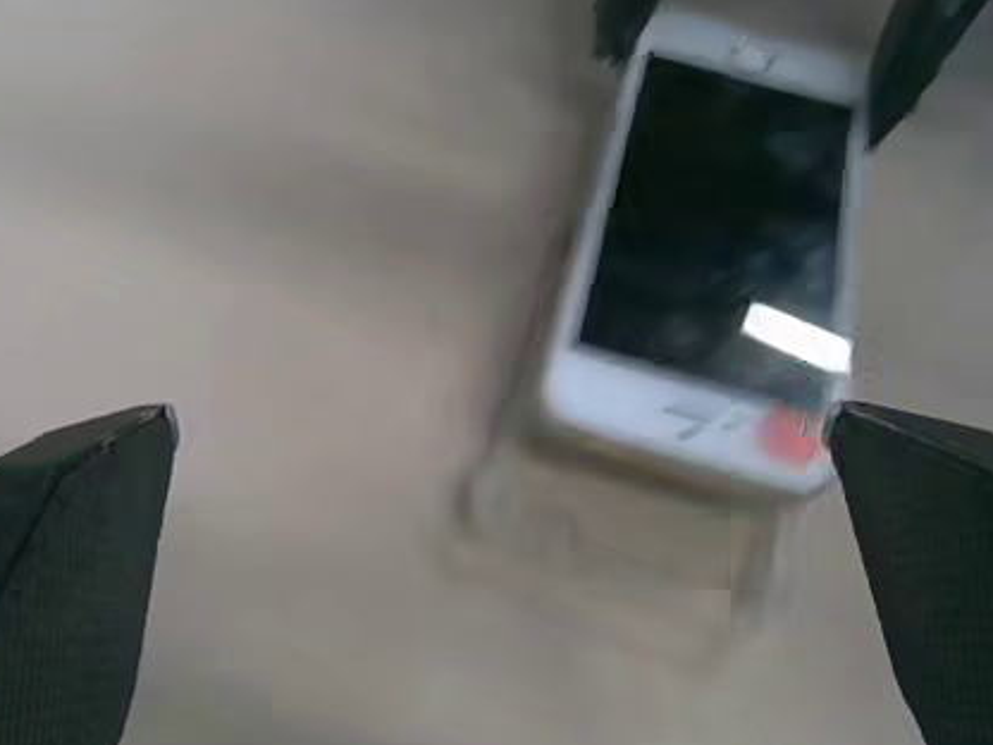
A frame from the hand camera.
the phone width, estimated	58 mm
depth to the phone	187 mm
